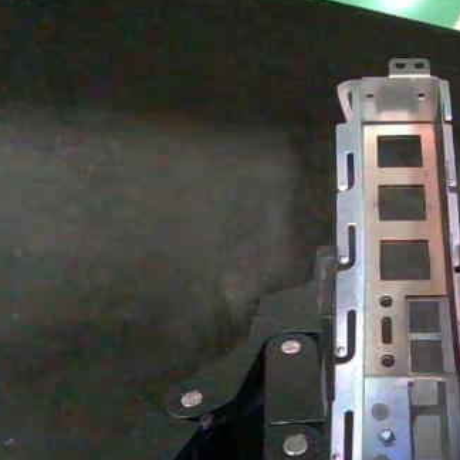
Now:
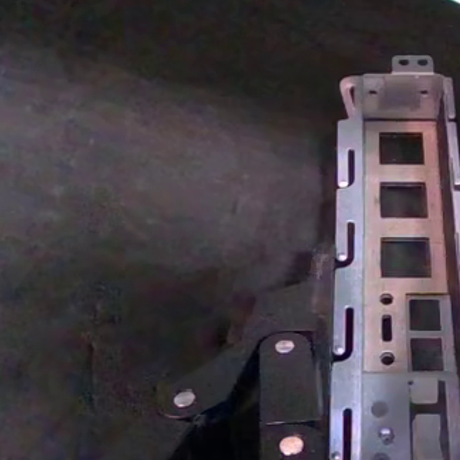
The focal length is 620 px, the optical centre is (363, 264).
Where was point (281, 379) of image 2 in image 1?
on the gripper
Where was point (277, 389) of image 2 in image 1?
on the gripper
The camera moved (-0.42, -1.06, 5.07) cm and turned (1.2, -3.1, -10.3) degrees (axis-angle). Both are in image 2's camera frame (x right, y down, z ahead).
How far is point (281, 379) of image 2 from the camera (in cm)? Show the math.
In image 1: it moves with the camera, so can't triangulate
Depth by eye: about 10.9 cm
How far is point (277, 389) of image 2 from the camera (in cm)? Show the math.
In image 1: it moves with the camera, so can't triangulate
Depth by eye: about 10.7 cm
